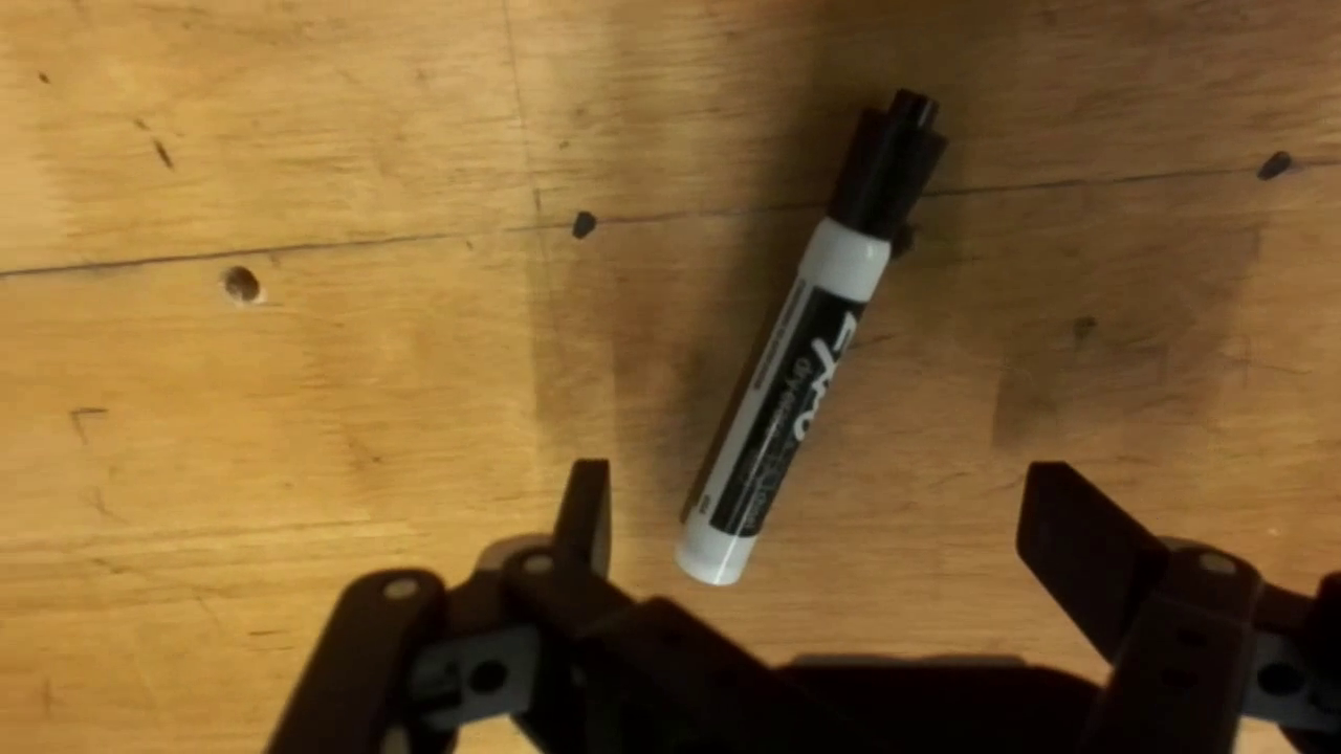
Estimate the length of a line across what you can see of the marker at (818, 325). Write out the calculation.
True size: about 12.0 cm
Edge pixels: (705, 581), (921, 95)
Size in the image = sqrt((921 - 705)^2 + (581 - 95)^2) = 532 px
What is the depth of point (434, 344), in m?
0.195
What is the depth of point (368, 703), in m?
0.086
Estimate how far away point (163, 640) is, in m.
0.243
